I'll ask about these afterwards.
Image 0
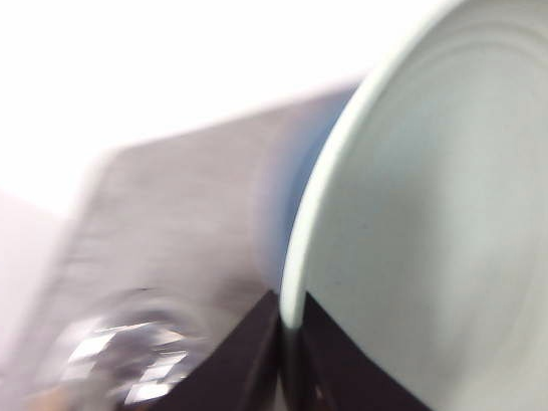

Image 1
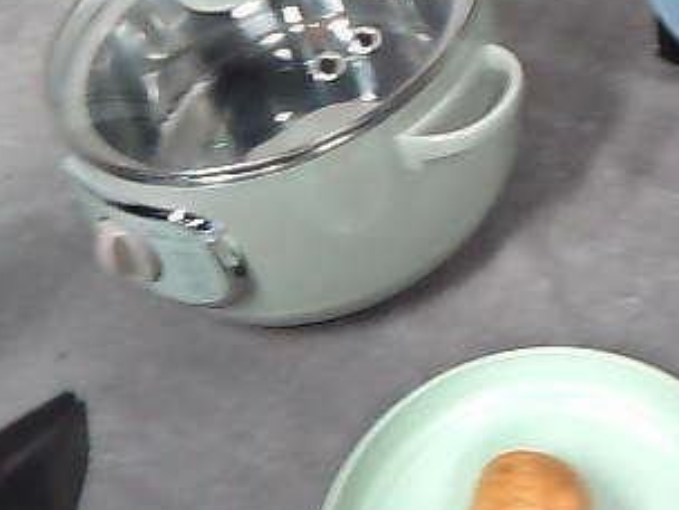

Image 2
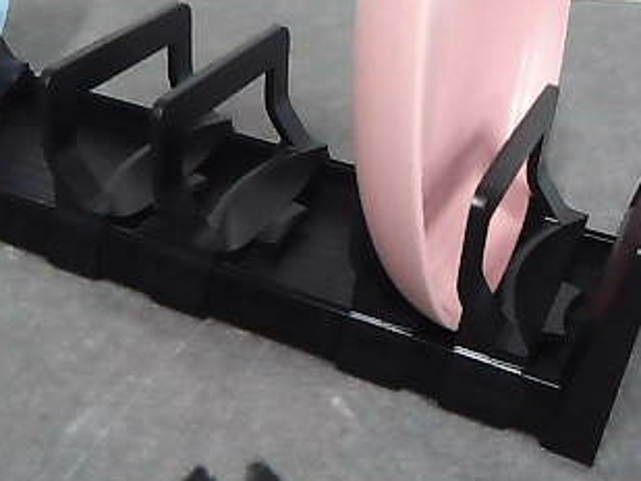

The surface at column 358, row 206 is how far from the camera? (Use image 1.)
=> 479 mm
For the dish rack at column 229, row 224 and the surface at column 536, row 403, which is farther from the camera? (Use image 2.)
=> the dish rack at column 229, row 224
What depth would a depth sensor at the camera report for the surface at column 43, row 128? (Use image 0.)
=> 1010 mm
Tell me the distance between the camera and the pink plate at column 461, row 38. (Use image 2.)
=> 355 mm
